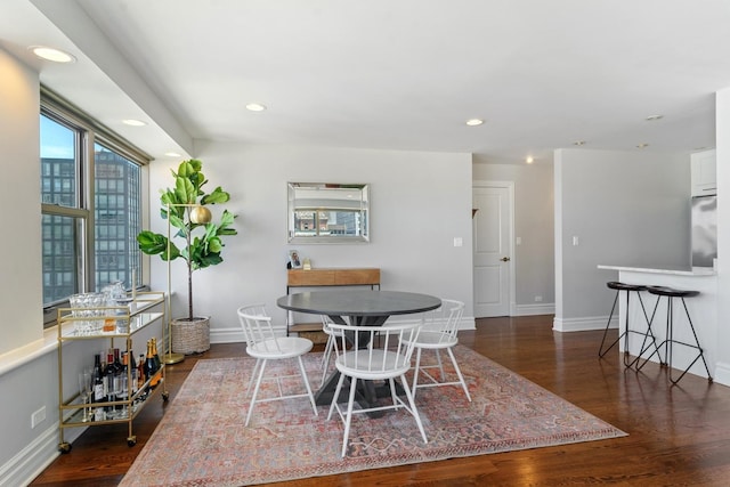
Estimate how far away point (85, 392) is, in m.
2.404
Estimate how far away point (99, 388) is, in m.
2.291
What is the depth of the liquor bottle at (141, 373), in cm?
253.3
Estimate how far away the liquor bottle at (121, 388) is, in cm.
235.5
